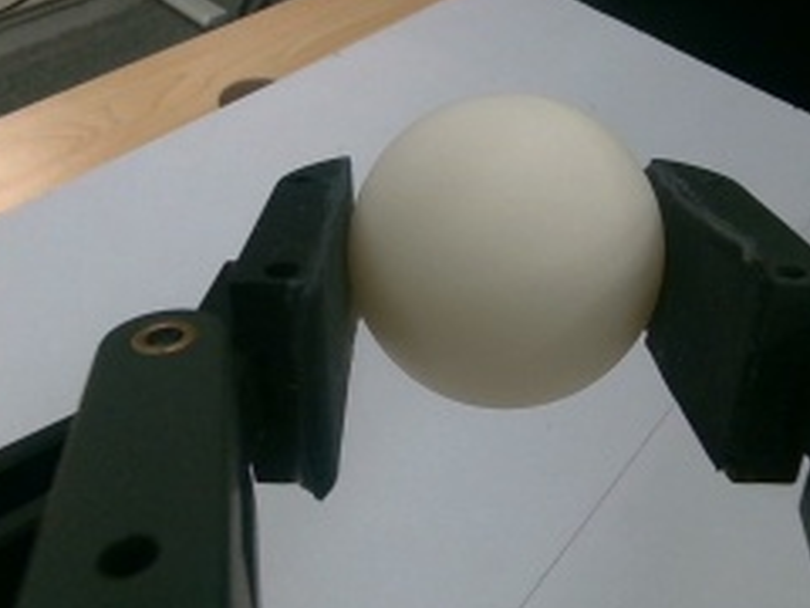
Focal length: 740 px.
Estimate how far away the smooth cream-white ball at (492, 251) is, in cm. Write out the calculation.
Physical size ≈ 4.4 cm
Edge pixels: (352, 251), (663, 251)
Size in pixels = 663 - 352 = 311 px
Distance from the camera = focal length * physical size / size in pixels = 740 * 4.4 / 311 = 10.5 cm
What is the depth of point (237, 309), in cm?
8.1
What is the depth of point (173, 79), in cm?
48.3
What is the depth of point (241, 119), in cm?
42.9
